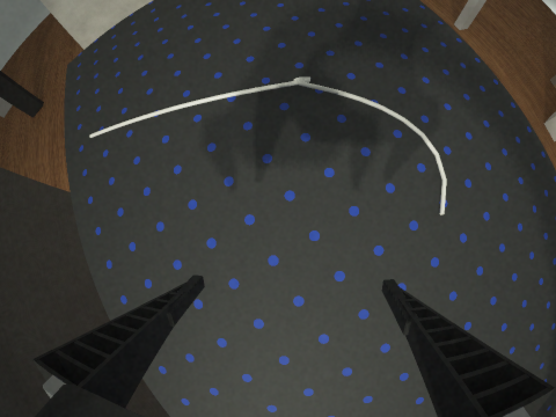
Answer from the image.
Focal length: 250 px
<question>Give the depth of the spot at pixel (199, 111) relative to the camera.</question>
<answer>Around 22.2 cm.</answer>
<question>From where this photo was taken, how far away is the spot at pixel (533, 216)?</question>
<answer>It's about 16.6 cm away.</answer>
<question>Estimate how far from the lens the spot at pixel (440, 211) is.</question>
<answer>Its depth is about 17.9 cm.</answer>
<question>In this photo, does the spot at pixel (386, 90) lie less than 12 cm from the point the shot was taken from? Answer yes or no.</question>
<answer>no</answer>
<question>How much distance lies between the spot at pixel (440, 211) and the spot at pixel (109, 286), point to point?</question>
<answer>Estimated: 31.5 cm.</answer>
<question>What depth would a depth sensor at the camera report for the spot at pixel (452, 176)?</question>
<answer>Estimated at 18.5 cm.</answer>
<question>Tell me if the spot at pixel (475, 125) is beyond 10 cm from the camera. Answer yes or no.</question>
<answer>yes</answer>
<question>Say how far the spot at pixel (533, 216) is from the spot at pixel (452, 176).</question>
<answer>Just about 12.2 cm.</answer>
